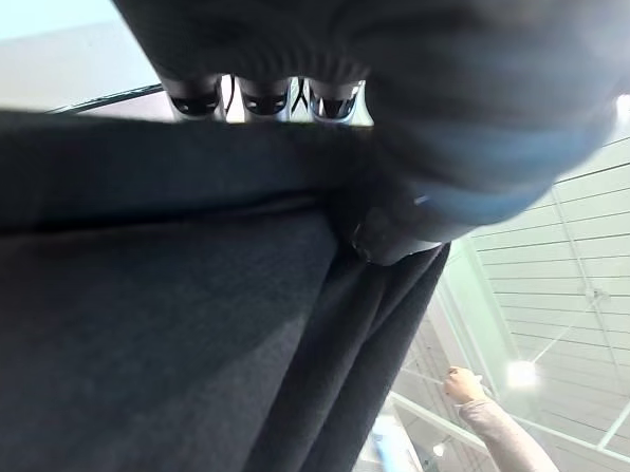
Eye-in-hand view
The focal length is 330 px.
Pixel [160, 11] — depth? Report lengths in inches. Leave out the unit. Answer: 2.6
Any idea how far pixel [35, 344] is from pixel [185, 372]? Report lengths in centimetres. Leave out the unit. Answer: 3.3
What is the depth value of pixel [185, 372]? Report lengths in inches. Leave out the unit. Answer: 3.4
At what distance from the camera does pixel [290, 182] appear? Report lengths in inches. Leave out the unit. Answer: 4.0
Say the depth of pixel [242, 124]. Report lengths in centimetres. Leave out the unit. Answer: 8.6
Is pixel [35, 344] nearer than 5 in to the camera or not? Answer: yes
